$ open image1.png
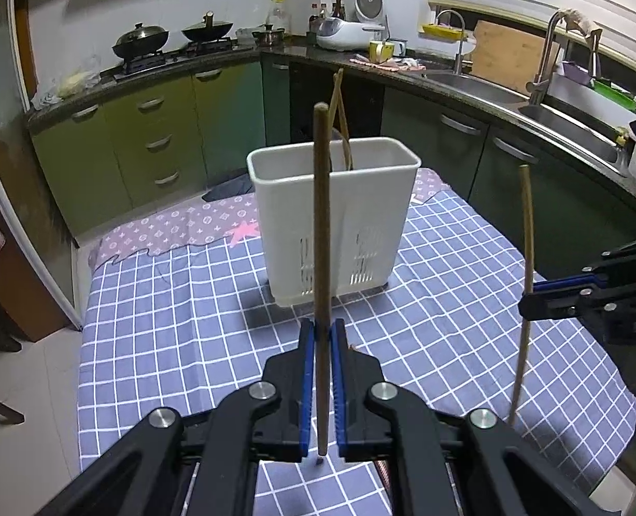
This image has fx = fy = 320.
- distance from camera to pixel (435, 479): 0.050 meters
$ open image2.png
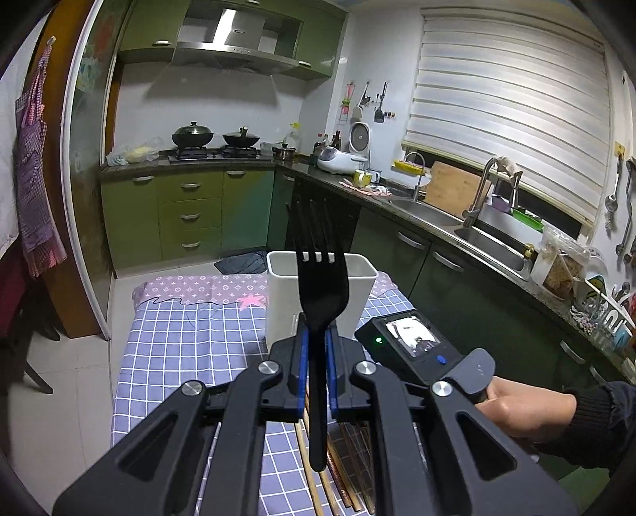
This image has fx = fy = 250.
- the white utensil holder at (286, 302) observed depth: 0.303 meters
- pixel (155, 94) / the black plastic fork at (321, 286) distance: 2.194 meters
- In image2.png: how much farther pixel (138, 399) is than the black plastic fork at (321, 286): 0.119 meters
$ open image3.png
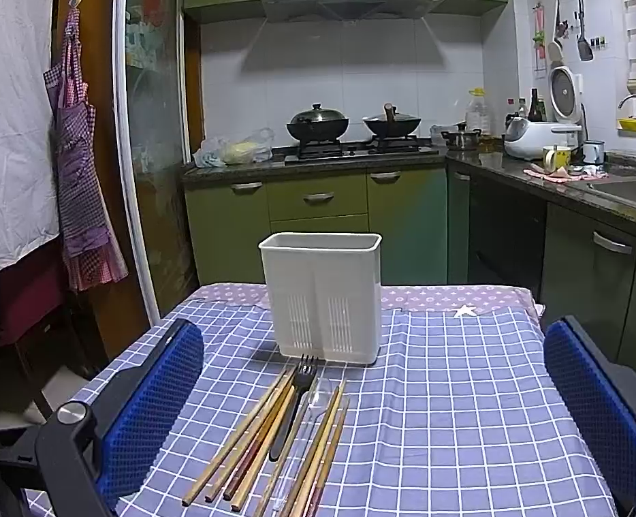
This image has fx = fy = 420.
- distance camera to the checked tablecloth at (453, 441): 0.380 meters
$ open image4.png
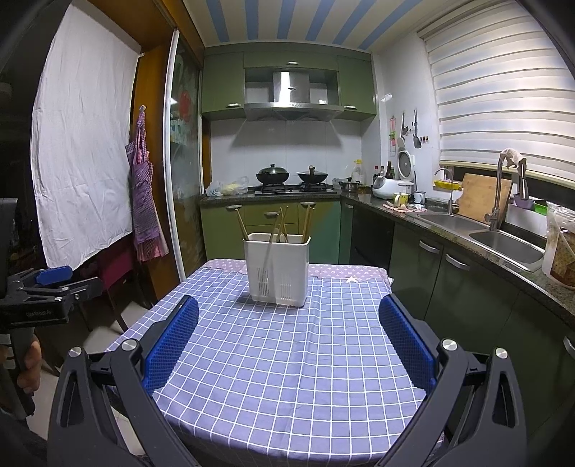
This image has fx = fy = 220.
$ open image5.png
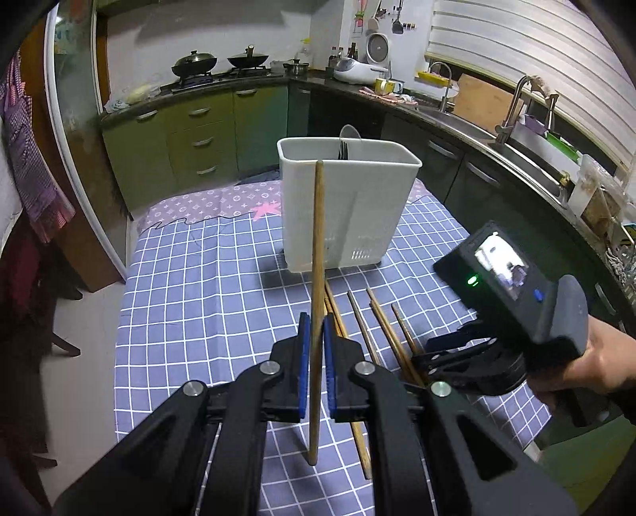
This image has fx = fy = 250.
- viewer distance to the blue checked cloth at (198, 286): 0.292 meters
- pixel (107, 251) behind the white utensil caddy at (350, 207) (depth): 0.635 meters
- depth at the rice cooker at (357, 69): 1.132 meters
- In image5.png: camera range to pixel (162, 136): 1.159 meters
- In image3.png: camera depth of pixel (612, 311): 0.828 meters
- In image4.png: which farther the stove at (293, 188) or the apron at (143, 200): The stove
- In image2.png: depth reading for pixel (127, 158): 1.221 meters
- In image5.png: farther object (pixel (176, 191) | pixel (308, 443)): Pixel (176, 191)
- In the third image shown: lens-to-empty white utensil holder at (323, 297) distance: 0.511 meters
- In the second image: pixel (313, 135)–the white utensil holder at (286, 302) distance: 2.104 meters
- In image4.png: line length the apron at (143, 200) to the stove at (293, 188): 1.369 meters
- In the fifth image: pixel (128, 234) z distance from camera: 1.298 meters
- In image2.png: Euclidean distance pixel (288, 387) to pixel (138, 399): 0.319 meters
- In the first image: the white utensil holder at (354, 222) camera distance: 0.284 meters
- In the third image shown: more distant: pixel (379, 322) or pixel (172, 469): Pixel (379, 322)
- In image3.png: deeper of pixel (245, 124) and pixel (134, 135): Pixel (245, 124)
